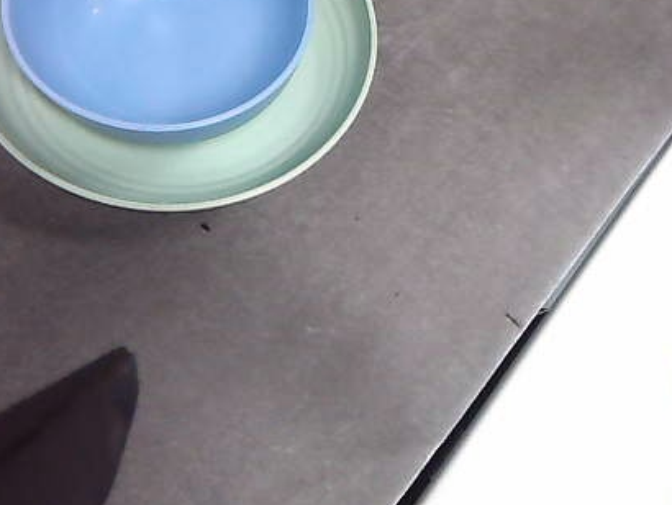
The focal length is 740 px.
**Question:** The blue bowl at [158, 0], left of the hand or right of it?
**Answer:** left

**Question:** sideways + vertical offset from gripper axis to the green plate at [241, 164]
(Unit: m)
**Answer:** left: 0.09 metres; down: 0.05 metres

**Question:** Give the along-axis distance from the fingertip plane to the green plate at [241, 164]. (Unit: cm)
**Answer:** approx. 25 centimetres

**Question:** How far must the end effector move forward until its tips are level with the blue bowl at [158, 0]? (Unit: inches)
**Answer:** approx. 12 inches

